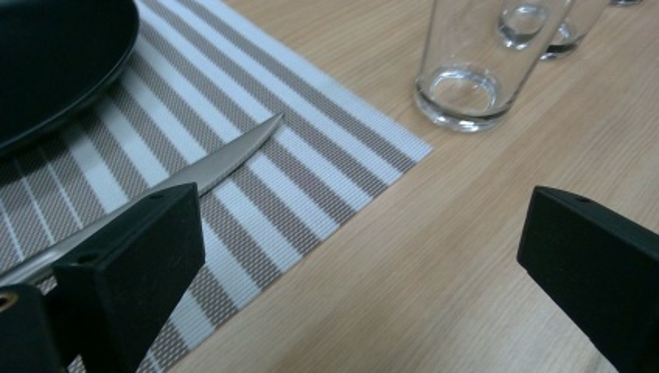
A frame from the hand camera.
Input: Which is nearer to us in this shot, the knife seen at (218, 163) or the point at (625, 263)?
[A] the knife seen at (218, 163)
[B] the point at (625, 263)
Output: [B] the point at (625, 263)
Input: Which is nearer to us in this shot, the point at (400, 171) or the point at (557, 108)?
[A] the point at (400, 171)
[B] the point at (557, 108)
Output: [A] the point at (400, 171)
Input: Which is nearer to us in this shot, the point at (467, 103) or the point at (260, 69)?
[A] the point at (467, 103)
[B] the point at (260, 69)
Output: [A] the point at (467, 103)
